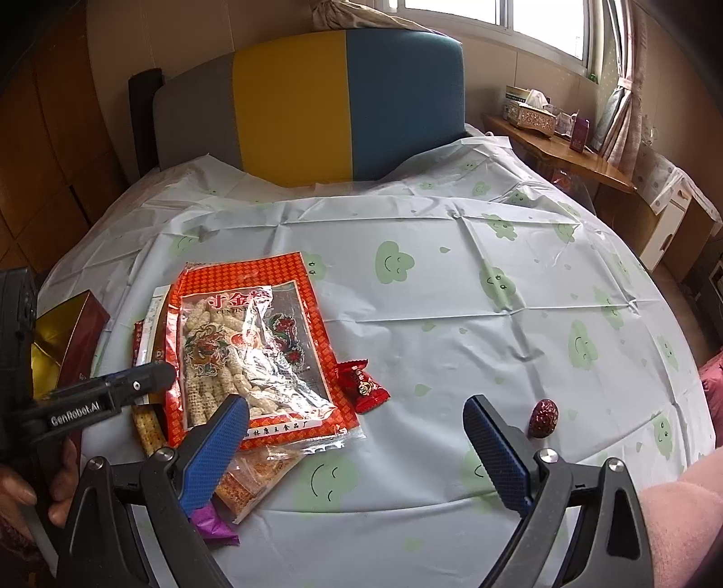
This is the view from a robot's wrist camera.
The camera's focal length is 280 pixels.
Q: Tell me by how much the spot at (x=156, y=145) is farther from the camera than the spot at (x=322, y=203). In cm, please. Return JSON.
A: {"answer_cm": 31.8}
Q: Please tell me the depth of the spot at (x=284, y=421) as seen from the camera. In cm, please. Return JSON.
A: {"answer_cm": 18.0}
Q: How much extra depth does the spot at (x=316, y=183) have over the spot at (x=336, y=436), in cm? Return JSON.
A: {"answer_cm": 63.3}
